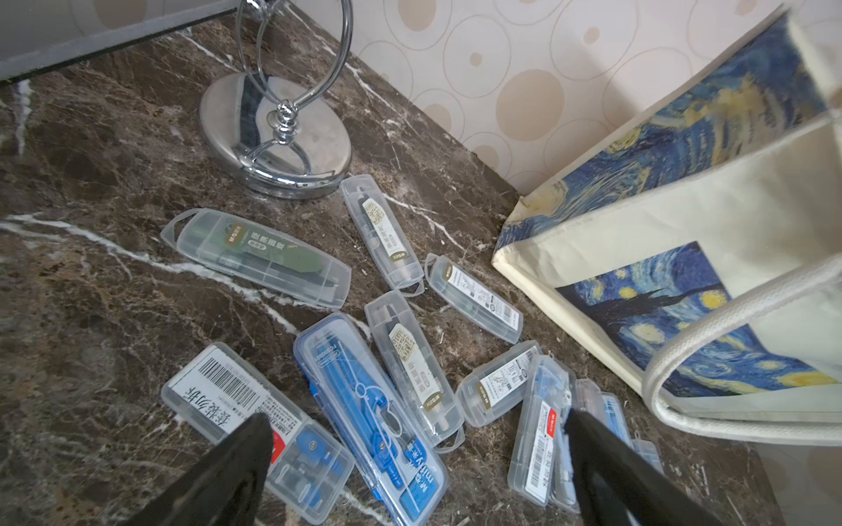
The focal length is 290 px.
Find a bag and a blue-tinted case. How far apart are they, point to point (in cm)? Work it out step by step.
Bag: at (683, 227), depth ≈ 25.4 cm
Blue-tinted case: at (359, 396), depth ≈ 22.6 cm
Difference in the image plane ≈ 30.1 cm
Depth difference = 25.4 - 22.6 = 2.8 cm
Distance = √(difference in the image plane² + depth difference²) = √(30.1² + 2.8²) = 30.2 cm
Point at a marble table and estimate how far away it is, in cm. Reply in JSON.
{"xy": [91, 295], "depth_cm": 18.6}
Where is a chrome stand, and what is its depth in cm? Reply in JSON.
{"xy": [277, 151], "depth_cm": 28.5}
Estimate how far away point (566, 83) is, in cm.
44.4
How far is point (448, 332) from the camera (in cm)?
31.6
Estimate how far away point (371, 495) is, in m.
0.215
